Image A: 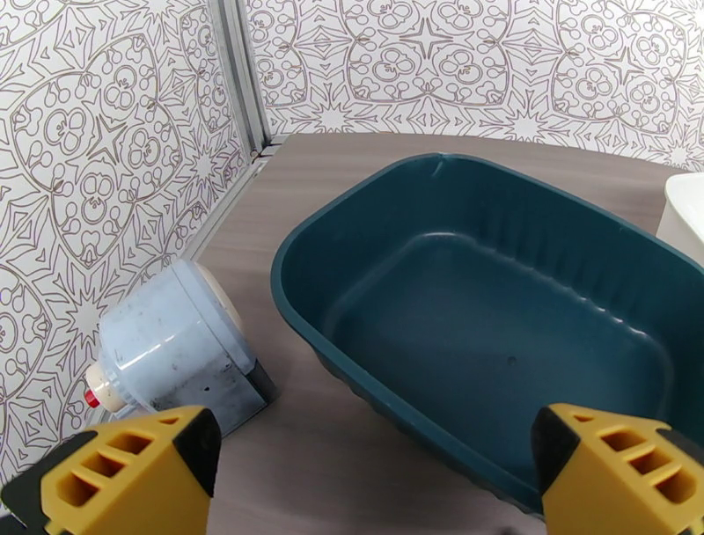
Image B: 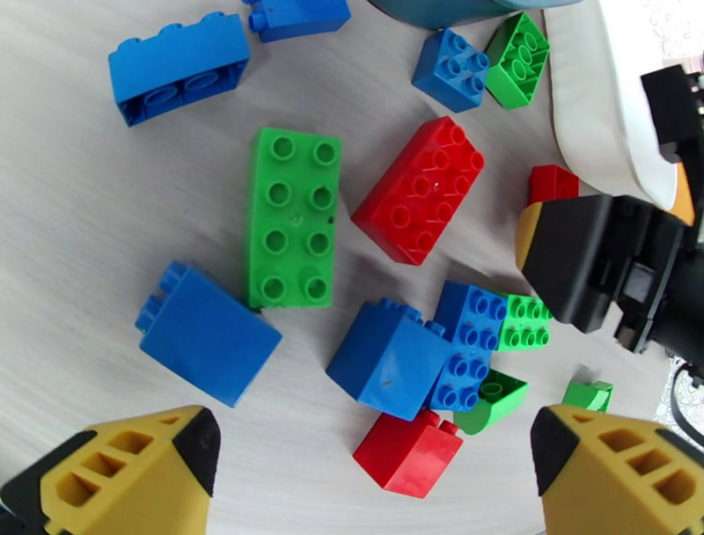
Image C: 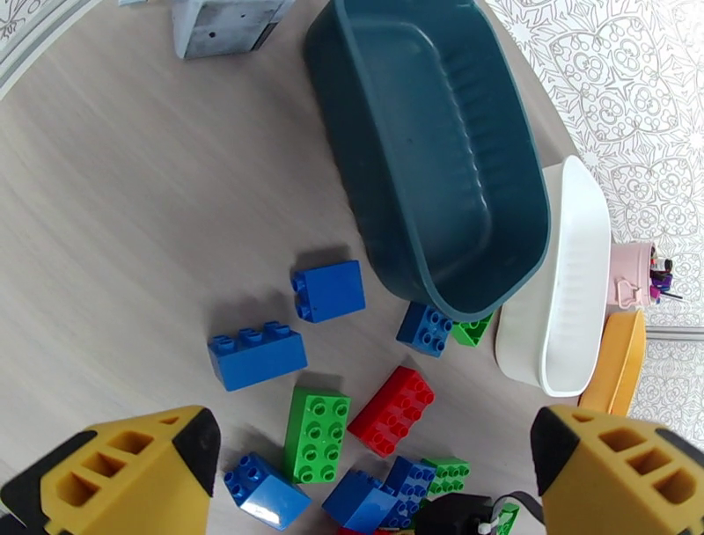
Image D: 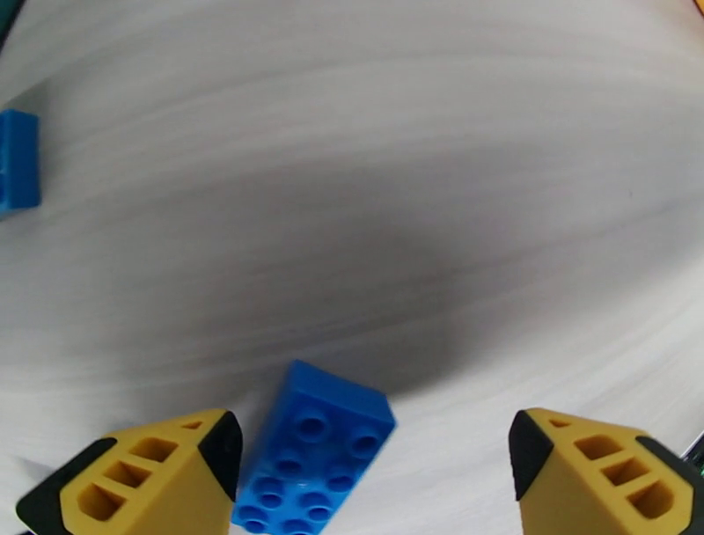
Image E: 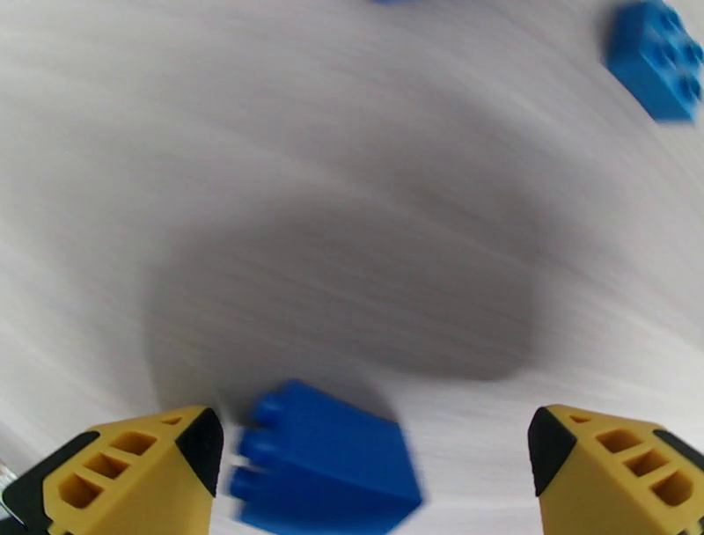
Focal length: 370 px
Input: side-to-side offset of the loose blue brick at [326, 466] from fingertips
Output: 1.0 cm to the left
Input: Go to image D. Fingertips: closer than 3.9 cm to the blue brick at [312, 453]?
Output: Yes
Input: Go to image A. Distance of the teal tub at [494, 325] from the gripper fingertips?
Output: 14.9 cm
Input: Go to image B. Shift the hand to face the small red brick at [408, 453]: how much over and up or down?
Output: 1.9 cm to the right and 6.3 cm down
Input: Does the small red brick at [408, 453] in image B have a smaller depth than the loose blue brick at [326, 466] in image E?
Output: No
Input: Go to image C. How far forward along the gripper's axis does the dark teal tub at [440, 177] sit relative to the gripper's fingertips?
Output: 24.0 cm
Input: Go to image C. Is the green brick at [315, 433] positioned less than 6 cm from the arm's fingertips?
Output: No
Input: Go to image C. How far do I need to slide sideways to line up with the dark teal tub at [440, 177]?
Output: 6.4 cm to the right
